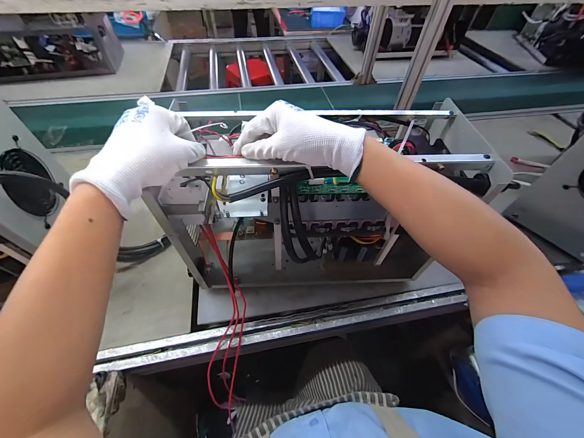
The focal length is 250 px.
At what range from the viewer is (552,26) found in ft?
4.590

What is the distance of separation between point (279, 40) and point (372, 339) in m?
1.822

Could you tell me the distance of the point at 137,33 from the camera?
141.8 centimetres

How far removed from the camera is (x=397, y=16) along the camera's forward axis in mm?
1248

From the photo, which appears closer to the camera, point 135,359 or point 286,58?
point 135,359

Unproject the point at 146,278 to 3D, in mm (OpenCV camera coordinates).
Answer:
(-315, 130, 542)

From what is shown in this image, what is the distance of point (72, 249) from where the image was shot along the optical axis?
19.4cm

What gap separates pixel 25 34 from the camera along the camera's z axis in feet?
3.408

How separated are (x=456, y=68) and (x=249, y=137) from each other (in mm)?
1611

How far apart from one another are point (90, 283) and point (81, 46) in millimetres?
1482

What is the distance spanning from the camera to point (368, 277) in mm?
559

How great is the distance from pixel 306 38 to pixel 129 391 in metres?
1.906

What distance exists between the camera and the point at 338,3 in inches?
25.20

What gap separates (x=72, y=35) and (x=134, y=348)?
1.384 m

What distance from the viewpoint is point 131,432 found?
0.442 m

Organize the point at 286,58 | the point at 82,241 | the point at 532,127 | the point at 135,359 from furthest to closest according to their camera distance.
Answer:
the point at 286,58 > the point at 532,127 > the point at 135,359 > the point at 82,241

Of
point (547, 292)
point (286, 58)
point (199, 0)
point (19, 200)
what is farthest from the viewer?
point (286, 58)

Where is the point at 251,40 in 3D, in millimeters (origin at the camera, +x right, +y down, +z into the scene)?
(-242, -1073, 1508)

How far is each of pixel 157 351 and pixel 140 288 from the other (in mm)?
140

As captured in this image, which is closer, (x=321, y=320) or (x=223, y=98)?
(x=321, y=320)

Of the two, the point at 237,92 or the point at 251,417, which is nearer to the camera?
the point at 251,417

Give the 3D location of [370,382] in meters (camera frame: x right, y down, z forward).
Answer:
(0.189, 0.391, 0.600)

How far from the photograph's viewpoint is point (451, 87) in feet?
4.667
